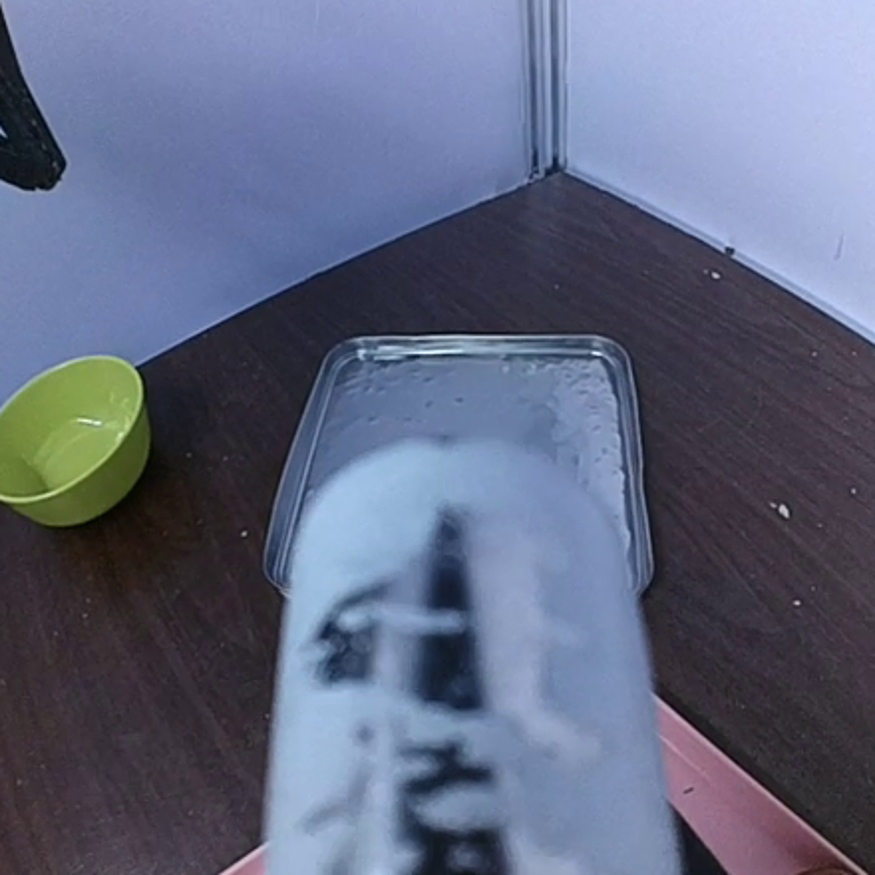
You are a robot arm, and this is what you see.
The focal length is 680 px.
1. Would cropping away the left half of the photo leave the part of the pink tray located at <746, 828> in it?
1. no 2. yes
2
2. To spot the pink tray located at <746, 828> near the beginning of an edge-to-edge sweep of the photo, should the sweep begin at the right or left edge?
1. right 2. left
1
